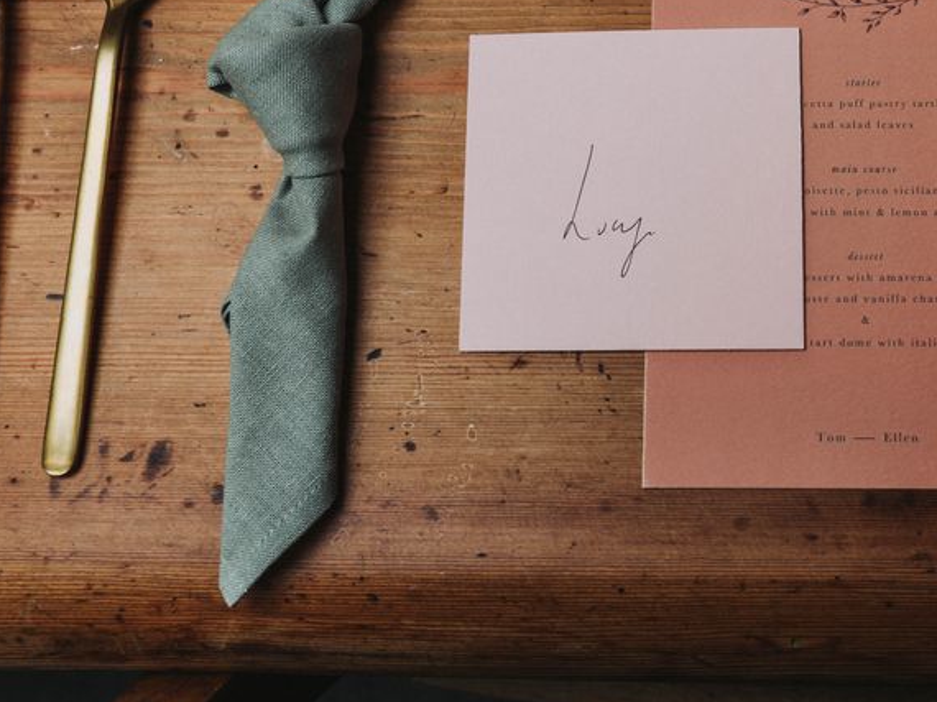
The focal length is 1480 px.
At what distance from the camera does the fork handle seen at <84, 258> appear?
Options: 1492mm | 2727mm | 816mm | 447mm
447mm
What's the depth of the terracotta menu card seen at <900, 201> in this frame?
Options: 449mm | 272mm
449mm
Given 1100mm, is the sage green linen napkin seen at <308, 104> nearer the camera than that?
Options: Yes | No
Yes
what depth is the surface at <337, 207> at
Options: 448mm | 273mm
448mm
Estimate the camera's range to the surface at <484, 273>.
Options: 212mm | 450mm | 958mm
450mm
